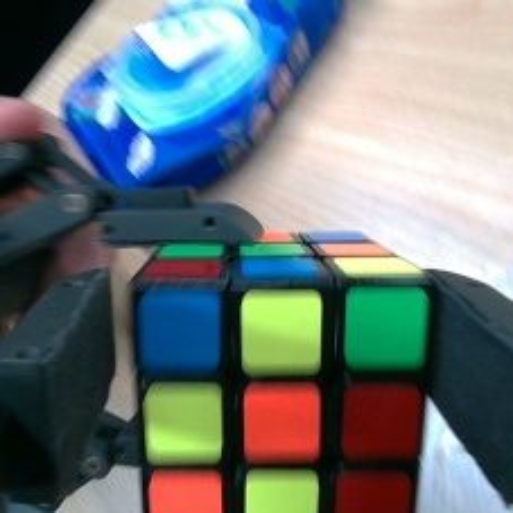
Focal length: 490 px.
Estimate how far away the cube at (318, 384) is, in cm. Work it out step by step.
Actual size ≈ 4.8 cm
Opposite edges: (138, 384), (423, 384)
Apparent size = 423 − 138 = 285 px
Distance from the camera = focal length × actual size ÷ apparent size = 490 × 4.8 ÷ 285 = 8.3 cm
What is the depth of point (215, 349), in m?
0.080
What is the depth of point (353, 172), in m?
0.253
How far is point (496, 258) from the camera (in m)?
0.201
